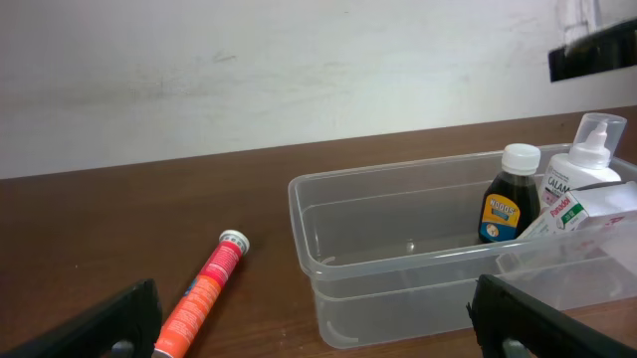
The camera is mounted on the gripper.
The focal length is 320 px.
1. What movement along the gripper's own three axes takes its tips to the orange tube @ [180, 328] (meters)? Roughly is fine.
left: 0.11m / down: 0.15m / forward: 0.11m
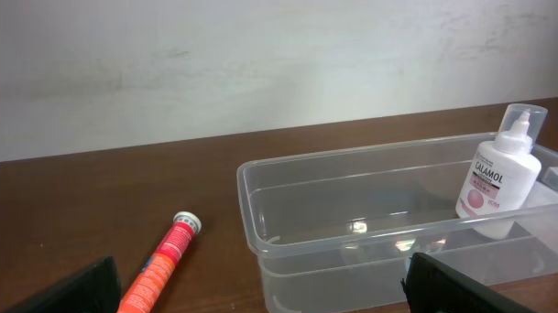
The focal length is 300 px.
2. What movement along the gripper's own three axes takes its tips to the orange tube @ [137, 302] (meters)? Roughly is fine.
left: 0.11m / down: 0.15m / forward: 0.11m
